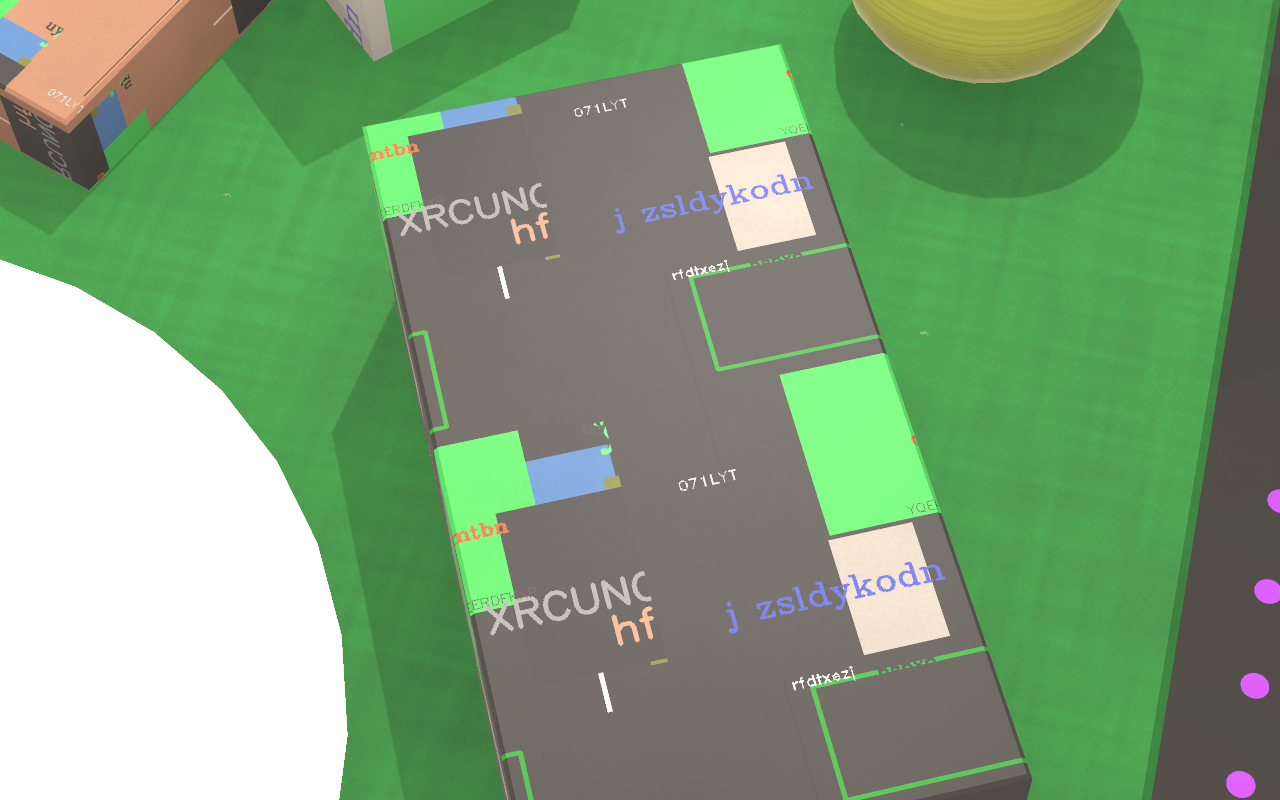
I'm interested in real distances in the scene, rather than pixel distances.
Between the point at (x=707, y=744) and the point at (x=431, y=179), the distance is 5.3 inches.
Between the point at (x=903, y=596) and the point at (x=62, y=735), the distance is 6.9 inches.
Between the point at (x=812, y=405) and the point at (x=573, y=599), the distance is 2.3 inches.
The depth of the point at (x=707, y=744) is 17.0 inches.
